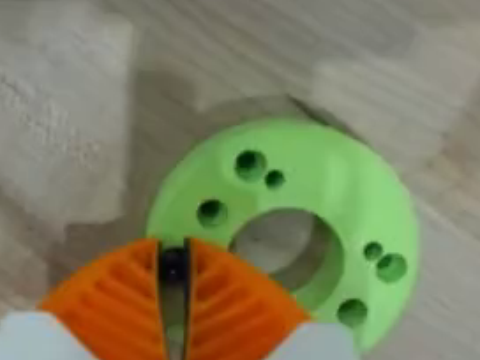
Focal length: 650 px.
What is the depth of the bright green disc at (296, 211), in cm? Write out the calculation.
True size ≈ 8.3 cm
Edges: (187, 152), (415, 276)
Size in the image = √((415 − 187)² + (276 − 152)²) = 260 px
Distance = focal length × true size / size in the image = 650 × 8.3 / 260 = 20.8 cm
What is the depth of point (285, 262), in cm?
22.4
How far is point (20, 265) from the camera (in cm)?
22.3
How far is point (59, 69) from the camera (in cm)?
20.4
